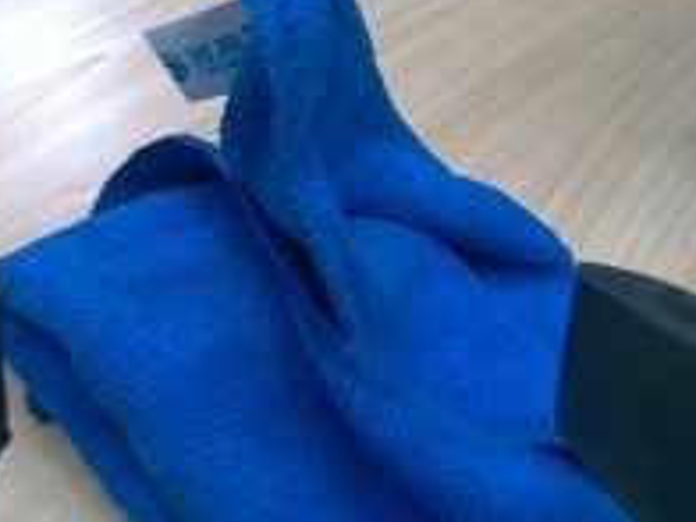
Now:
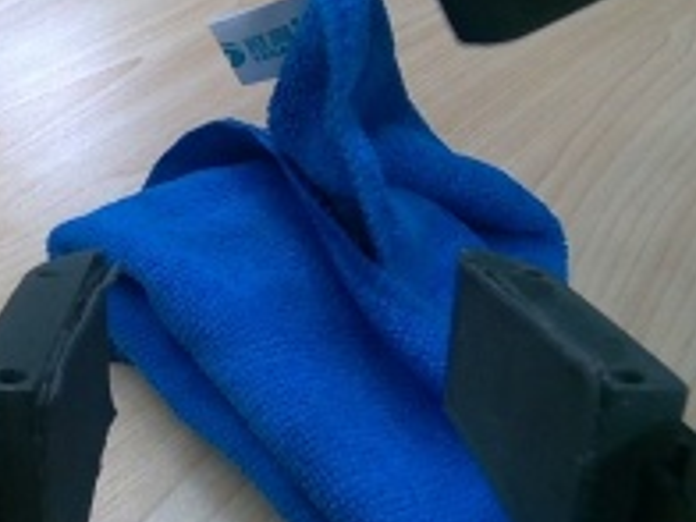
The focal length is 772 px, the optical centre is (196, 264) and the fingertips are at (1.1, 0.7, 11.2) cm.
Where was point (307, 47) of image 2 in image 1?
[256, 63]
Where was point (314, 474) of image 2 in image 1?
out of view
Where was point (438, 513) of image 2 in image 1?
out of view
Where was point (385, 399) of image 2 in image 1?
[352, 491]
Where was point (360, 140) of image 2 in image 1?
[317, 183]
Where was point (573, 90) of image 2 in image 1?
[589, 87]
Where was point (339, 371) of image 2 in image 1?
[295, 459]
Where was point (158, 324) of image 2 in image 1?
[85, 392]
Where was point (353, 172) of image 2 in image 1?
[308, 225]
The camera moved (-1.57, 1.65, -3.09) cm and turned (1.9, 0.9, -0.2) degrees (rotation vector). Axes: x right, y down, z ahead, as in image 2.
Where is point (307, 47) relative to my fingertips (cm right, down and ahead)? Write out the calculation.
In image 1: (256, 63)
Lens distortion: small
Without the rotation = (256, 63) rotated by (-1.9, -0.9, 0.2) degrees = (244, 91)
Parallax in x = 244 - 307 = -63 px
Pixels from centre = 244 - 196 = 48 px
Depth = (focal length * move right - pixels from centre * move ahead) / parallax = (772 * (-1.57) - 48 * (-3.09)) / (-63) = (-1212.04 - (-148.32)) / (-63) = -1063.72 / (-63) = 16.9 cm
Right of the camera = (x - centre x) * depth / focal length = (307 - 196) * 16.9 / 772 = 2.4 cm
Down from the camera = (y - centre y) * depth / focal length = (47 - 264) * 16.9 / 772 = -4.8 cm
From the fingertips = (right, down, depth) - fingertips = (2.4, -4.8, 16.9) - (1.1, 0.7, 11.2) = (1.3, -5.5, 5.7) cm
Is that point where the fingertips would close? no
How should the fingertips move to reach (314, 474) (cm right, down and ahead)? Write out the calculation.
In image 1: out of view, so can't triangulate
Depth ~ 15.3 cm
Right of the camera = (x - centre x) * depth / focal length = (314 - 196) * 15.3 / 772 = 2.3 cm
Down from the camera = (y - centre y) * depth / focal length = (474 - 264) * 15.3 / 772 = 4.2 cm
From the fingertips = (right, down, depth) - fingertips = (2.3, 4.2, 15.3) - (1.1, 0.7, 11.2) = (1.2, 3.5, 4.1) cm
Is that point where the fingertips would close? no
